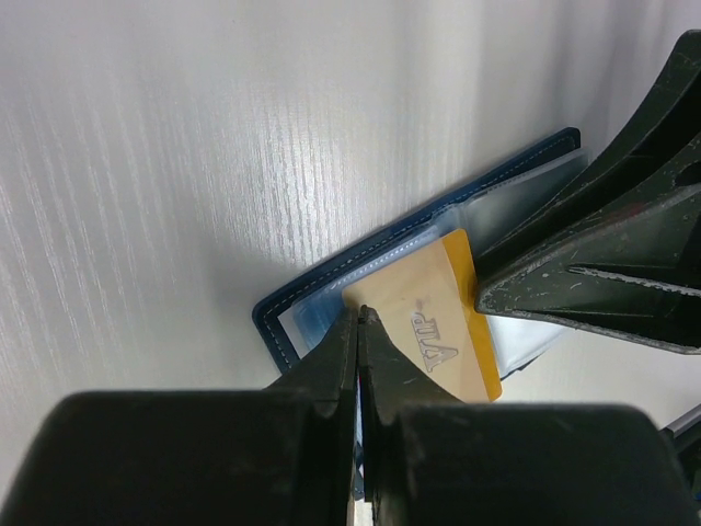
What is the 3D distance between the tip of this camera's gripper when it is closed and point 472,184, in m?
0.07

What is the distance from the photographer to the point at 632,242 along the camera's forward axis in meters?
0.15

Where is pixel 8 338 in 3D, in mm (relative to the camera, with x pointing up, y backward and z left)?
(-19, -109, 90)

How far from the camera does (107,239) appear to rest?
114 mm

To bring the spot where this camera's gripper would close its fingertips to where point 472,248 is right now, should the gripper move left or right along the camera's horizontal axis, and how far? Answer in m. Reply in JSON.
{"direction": "right", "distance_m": 0.046}

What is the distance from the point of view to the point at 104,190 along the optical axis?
0.11 m

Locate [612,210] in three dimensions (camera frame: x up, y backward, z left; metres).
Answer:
(0.018, -0.142, -0.086)

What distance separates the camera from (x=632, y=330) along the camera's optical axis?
0.16 metres

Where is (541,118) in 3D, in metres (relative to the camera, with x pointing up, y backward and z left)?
(0.062, -0.182, -0.079)

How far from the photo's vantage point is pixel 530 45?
168mm

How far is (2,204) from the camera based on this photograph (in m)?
0.10

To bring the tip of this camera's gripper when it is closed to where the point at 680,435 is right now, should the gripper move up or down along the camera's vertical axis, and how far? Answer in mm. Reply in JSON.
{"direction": "down", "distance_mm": 126}

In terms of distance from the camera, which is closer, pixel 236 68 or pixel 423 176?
pixel 236 68

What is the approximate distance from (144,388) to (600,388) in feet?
0.88

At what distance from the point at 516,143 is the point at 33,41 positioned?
162 millimetres

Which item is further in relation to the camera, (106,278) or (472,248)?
(472,248)

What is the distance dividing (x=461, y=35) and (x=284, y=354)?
0.13 m

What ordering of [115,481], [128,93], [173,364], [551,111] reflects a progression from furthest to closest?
[551,111] > [173,364] > [128,93] > [115,481]

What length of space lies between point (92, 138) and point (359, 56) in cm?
8.1

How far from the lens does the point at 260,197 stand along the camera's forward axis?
0.13 meters

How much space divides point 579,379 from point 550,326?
7.9 cm

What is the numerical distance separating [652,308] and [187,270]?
16.6 cm

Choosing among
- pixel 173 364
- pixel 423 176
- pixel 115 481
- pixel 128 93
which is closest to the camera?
pixel 115 481

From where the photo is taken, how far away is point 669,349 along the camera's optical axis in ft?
0.50

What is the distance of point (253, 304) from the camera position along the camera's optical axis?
0.458 ft

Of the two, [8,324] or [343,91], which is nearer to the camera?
[8,324]

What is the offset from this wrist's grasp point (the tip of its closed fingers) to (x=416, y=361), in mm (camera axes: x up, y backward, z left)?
(-19, -17, -23)
